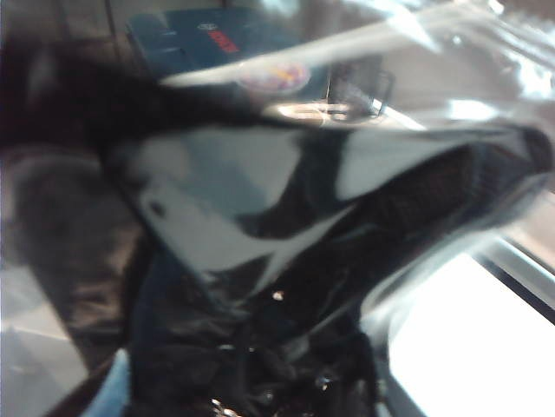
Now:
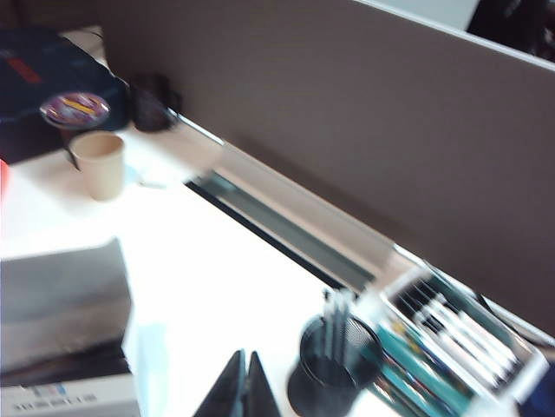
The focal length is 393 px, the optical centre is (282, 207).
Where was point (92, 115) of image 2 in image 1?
[289, 82]
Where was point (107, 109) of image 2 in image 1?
[307, 78]
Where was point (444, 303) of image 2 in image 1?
out of view
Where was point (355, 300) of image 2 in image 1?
out of view
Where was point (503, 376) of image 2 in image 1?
out of view
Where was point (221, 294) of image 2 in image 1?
[447, 370]
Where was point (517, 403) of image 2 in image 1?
out of view
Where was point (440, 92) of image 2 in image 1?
out of view
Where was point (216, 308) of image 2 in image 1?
[439, 396]
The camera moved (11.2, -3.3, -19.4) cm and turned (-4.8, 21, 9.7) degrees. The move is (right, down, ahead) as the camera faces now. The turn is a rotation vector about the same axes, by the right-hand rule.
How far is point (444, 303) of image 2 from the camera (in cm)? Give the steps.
In image 1: out of view, so can't triangulate
Depth by eye ≈ 50.4 cm
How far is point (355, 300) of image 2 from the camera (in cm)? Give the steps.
In image 1: out of view, so can't triangulate
Depth by eye ≈ 57.6 cm
